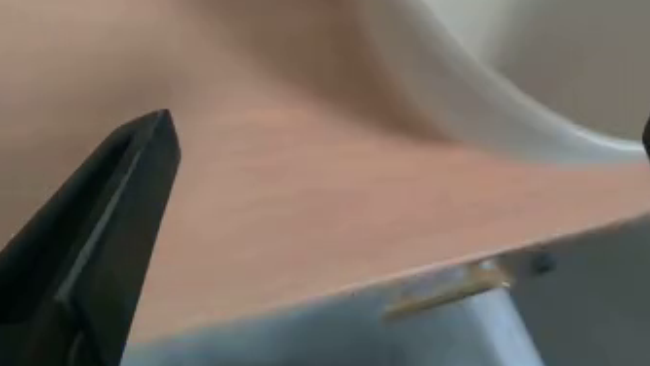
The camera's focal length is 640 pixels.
How far away does the surface at (357, 254) sit from the point where this was shot? -> 194 millimeters
How far away does the surface at (610, 211) sit from the point where this was shot? -> 237 millimeters
How far away does the surface at (635, 209) sit from the point where this was shot? -> 243 millimeters
How far away does the surface at (288, 143) sit from the point where this was shot? -> 199 millimeters
